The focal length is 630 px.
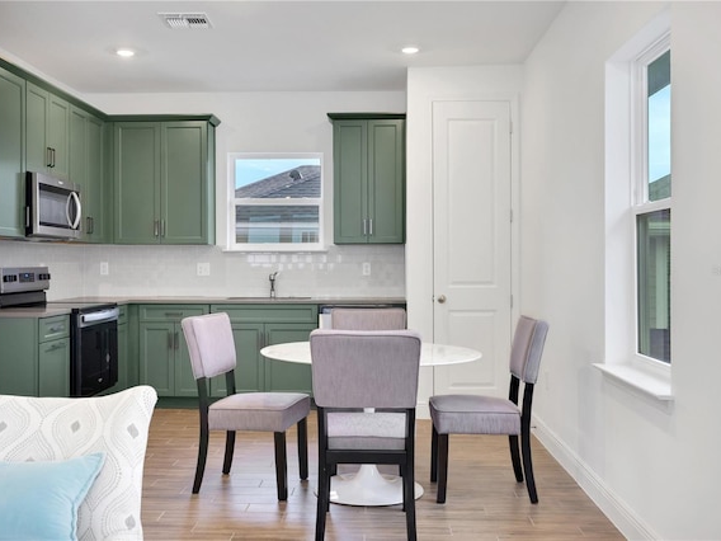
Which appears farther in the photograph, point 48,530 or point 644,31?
point 644,31

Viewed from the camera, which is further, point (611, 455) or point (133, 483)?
point (611, 455)

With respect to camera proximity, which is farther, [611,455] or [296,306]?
[296,306]

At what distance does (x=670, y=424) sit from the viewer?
2380 millimetres

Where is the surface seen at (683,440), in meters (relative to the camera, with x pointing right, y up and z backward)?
(1.16, -0.61, -2.28)

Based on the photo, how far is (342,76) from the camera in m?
5.23

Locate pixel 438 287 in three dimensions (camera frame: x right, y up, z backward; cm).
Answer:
(61, -13, -492)

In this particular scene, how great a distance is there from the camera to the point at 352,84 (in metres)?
5.47

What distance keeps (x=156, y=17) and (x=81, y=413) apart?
10.1 feet

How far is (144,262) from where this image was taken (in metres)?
5.78

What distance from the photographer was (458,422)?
10.2 ft

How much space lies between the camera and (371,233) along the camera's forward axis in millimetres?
5365

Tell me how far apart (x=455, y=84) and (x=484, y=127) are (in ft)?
1.34

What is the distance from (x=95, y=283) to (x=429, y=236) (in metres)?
3.12

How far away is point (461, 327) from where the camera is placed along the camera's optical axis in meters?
4.91

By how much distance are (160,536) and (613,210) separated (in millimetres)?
2582

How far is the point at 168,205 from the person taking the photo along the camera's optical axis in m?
5.43

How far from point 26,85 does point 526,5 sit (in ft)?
10.6

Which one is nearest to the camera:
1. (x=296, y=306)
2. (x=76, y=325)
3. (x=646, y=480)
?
(x=646, y=480)

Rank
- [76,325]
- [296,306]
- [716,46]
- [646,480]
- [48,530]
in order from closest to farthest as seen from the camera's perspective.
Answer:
[48,530]
[716,46]
[646,480]
[76,325]
[296,306]

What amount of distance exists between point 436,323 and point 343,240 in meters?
1.09

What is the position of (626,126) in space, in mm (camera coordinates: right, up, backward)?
(1295, 702, -3091)

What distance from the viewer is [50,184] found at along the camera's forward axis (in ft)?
14.1
